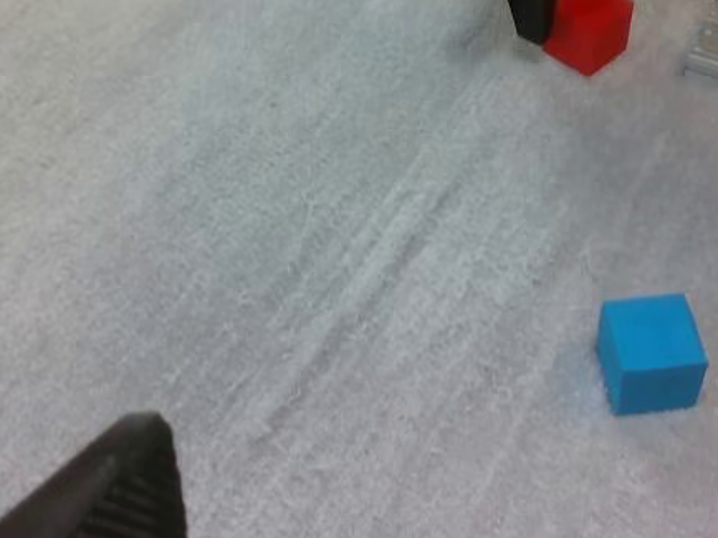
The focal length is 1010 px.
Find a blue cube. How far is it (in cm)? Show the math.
Location: (652, 355)
Edges: (645, 297), (658, 410)
Size in the image = sqrt((658 - 645)^2 + (410 - 297)^2) = 114 px
True size ≈ 5.0 cm
Depth = focal length * true size / size in the image = 1010 * 5.0 / 114 = 44.3 cm
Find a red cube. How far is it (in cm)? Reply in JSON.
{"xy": [591, 28], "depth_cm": 55.1}
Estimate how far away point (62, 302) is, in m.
0.47
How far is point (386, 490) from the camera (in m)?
0.42
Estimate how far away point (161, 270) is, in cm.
48.2
